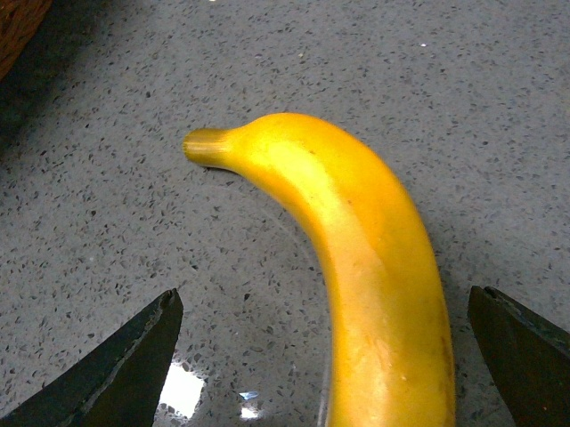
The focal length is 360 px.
1. The spot at pixel (99, 50) farther than the spot at pixel (77, 388) by (inches)?
5.5
2. Compute the depth of the spot at pixel (166, 343) in camera coordinates. Use inches.
3.6
3. How far away does the spot at pixel (297, 163) sit from the point where this was shot (inches)?
5.1
4. Need depth of the spot at pixel (436, 168) from the camera. Use inches.
6.5
